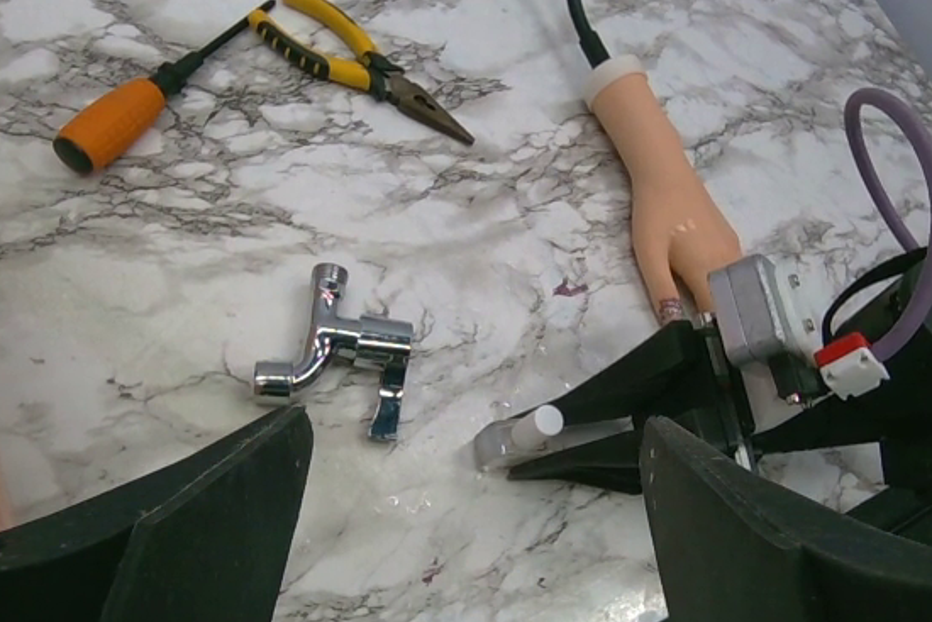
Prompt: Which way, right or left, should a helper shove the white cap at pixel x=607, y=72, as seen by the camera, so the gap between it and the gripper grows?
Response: Right.

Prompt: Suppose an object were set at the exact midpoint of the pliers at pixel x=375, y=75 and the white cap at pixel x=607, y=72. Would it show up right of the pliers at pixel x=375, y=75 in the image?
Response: Yes.

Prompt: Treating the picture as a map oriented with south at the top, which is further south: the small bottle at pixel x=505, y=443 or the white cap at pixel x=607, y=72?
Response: The white cap.

